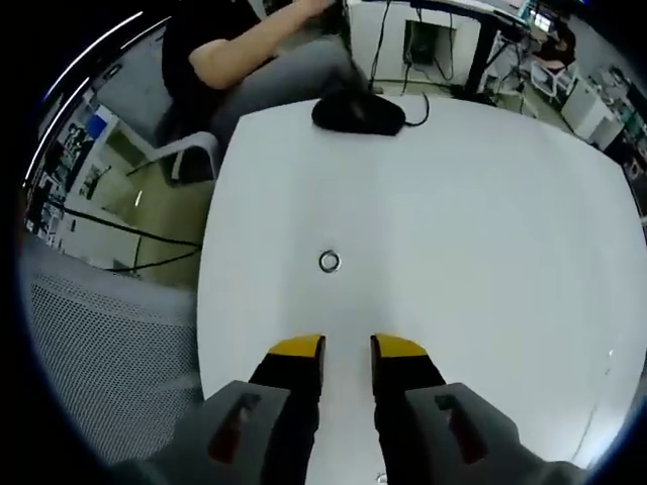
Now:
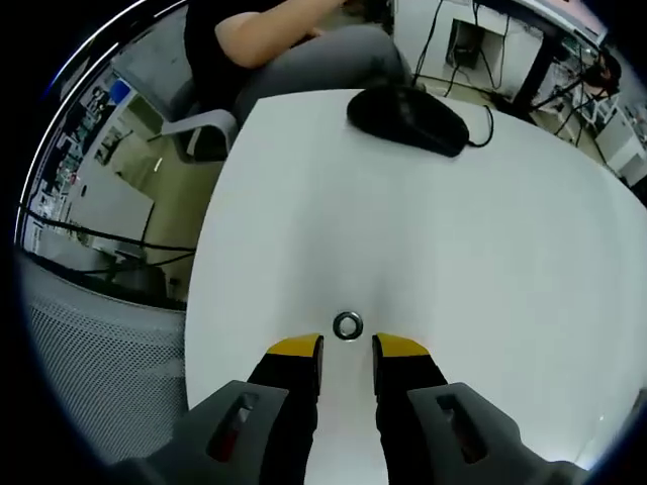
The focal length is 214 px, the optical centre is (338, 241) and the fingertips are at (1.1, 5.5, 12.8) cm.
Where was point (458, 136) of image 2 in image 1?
[396, 119]
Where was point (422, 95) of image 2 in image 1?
[368, 95]
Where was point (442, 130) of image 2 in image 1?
[383, 118]
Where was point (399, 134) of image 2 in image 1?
[355, 127]
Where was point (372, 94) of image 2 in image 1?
[331, 100]
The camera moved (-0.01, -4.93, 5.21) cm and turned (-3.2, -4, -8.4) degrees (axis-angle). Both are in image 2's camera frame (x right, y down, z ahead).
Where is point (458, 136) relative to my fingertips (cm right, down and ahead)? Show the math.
Match in image 1: (396, 119)
Lens distortion: too large to triangulate
Depth ≈ 14.7 cm
Right of the camera ≈ 10.3 cm
Down from the camera ≈ -9.0 cm
From the fingertips = (right, down, depth) − fingertips = (10.3, -9.0, 14.7) − (1.1, 5.5, 12.8) = (9.2, -14.5, 1.9) cm
Would the fingertips close on that exact spot? no
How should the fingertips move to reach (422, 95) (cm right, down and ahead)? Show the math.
Match in image 1: (368, 95)
Lens distortion: too large to triangulate
Depth ≈ 14.3 cm
Right of the camera ≈ 7.2 cm
Down from the camera ≈ -12.6 cm
From the fingertips = (right, down, depth) − fingertips = (7.2, -12.6, 14.3) − (1.1, 5.5, 12.8) = (6.1, -18.1, 1.5) cm
Would the fingertips close on that exact spot? no
